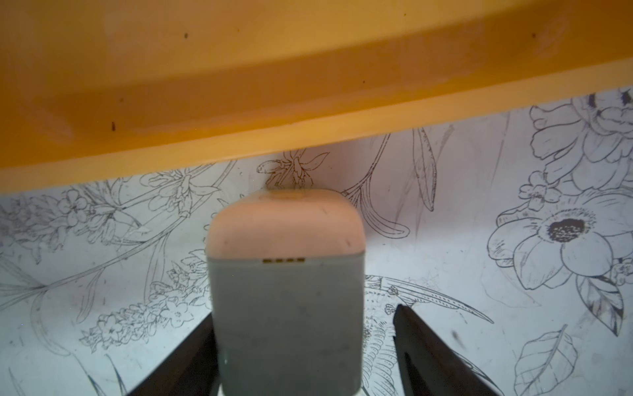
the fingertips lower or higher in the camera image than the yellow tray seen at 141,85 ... lower
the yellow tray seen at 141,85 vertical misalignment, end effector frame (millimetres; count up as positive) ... 82
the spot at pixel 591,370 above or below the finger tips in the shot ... below
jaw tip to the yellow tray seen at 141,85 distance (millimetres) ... 161
